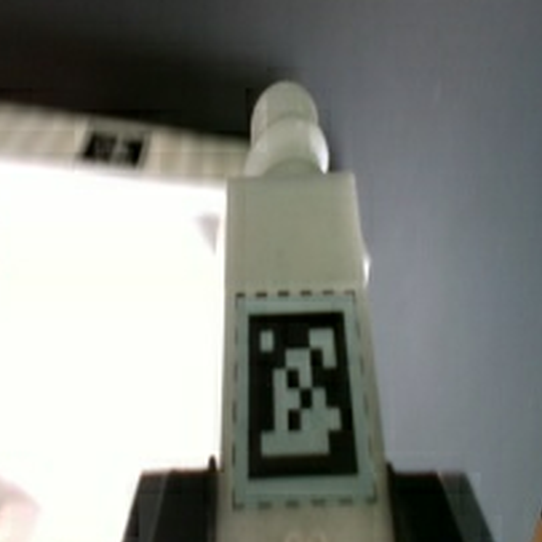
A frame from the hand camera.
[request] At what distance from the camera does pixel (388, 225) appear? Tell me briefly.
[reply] I'd say 0.202 m.
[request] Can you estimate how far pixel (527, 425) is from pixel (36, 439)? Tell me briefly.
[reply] Somewhere around 0.274 m.
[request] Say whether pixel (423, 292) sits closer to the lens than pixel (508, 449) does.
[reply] yes
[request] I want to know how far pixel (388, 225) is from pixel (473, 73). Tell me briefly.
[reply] My estimate is 0.051 m.
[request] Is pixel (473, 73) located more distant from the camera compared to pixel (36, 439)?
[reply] no
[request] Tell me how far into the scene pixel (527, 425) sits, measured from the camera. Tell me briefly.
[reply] 0.249 m from the camera.
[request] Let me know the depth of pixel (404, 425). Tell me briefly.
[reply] I'd estimate 0.241 m.
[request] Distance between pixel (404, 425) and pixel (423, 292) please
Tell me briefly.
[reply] ~0.051 m
